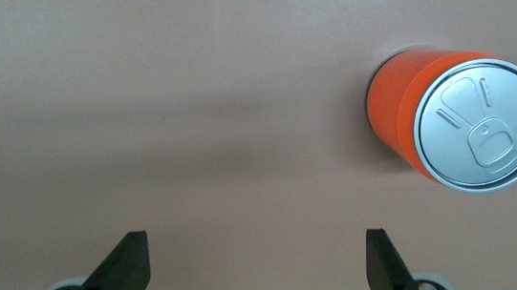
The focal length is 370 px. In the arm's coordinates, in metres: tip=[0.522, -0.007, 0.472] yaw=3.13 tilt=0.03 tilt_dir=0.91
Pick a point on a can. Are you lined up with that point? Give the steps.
Can: at (463, 115)
Where the gripper would land: (278, 97)
Offset right in the picture ≈ 0.225 m
Offset up in the picture ≈ 0.001 m
Picture right, in the arm's axes = (cos(yaw), sin(yaw)) = (cos(3.13), sin(3.13)) = (-1.000, 0.012)
Picture up, in the arm's axes = (-sin(yaw), cos(yaw)) = (-0.012, -1.000)
Move = offset right · picture right + offset up · picture up = 0.225 · (-1.000, 0.012) + 0.001 · (-0.012, -1.000) = (-0.225, 0.002) m
New position = tip + move = (0.522, -0.007) + (-0.225, 0.002) = (0.297, -0.005) m
Length of the move = √((-0.225)² + 0.002²) = 0.225 m
Lined up (within 0.02 m)? 0.225 ≥ 0.02, so no
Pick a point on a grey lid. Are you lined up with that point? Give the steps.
Grey lid: at (483, 115)
Where the gripper would land: (278, 97)
Offset right in the picture ≈ 0.247 m
Offset up in the picture ≈ 0.001 m
Picture right, in the arm's axes = (cos(yaw), sin(yaw)) = (cos(3.13), sin(3.13)) = (-1.000, 0.012)
Picture up, in the arm's axes = (-sin(yaw), cos(yaw)) = (-0.012, -1.000)
Move = offset right · picture right + offset up · picture up = 0.247 · (-1.000, 0.012) + 0.001 · (-0.012, -1.000) = (-0.247, 0.002) m
New position = tip + move = (0.522, -0.007) + (-0.247, 0.002) = (0.275, -0.005) m
Length of the move = √((-0.247)² + 0.002²) = 0.247 m
Lined up (within 0.02 m)? 0.247 ≥ 0.02, so no
